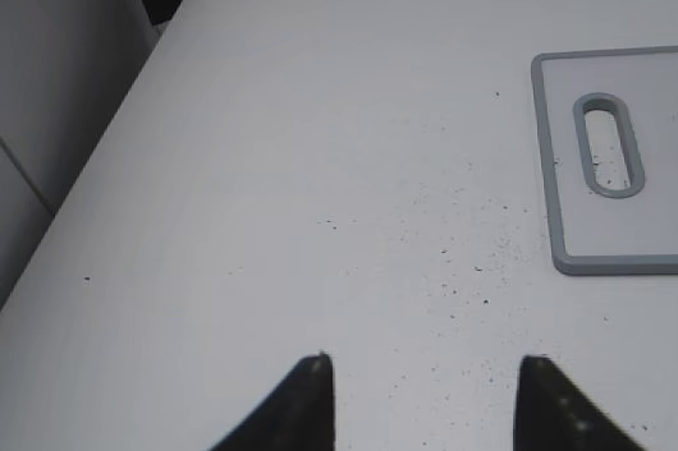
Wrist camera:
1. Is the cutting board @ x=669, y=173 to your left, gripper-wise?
No.
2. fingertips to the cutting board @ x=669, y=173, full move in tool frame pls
Right 6.8 in, down 1.5 in, forward 12.8 in.
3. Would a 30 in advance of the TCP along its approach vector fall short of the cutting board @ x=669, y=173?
No.
